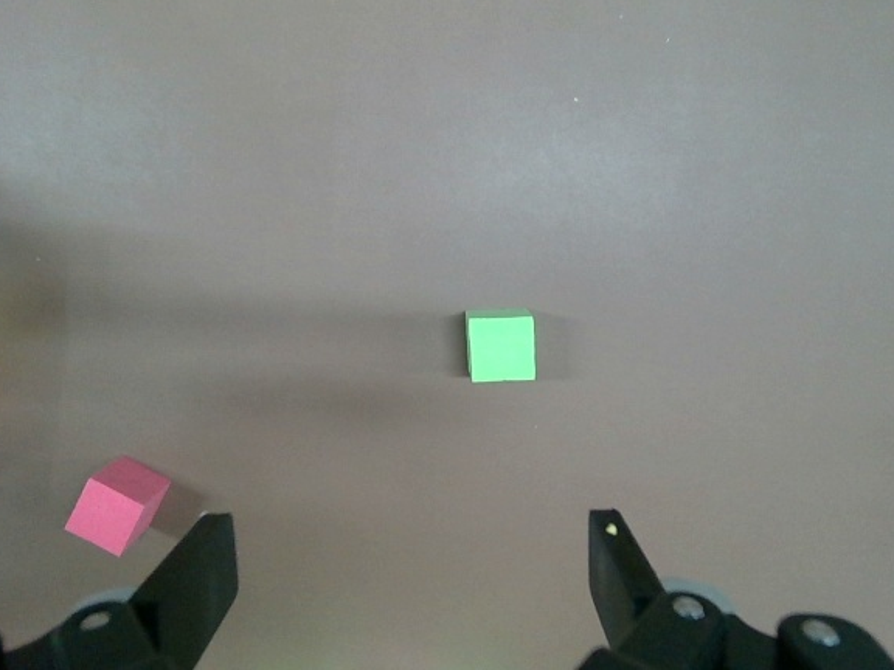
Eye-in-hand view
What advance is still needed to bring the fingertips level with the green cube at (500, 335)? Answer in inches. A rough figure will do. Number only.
15
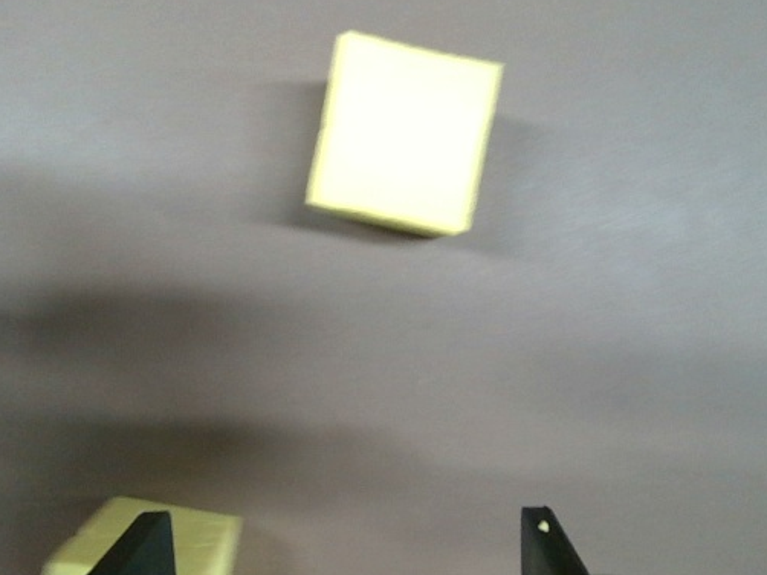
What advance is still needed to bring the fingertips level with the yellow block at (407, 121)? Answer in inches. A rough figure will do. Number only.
3
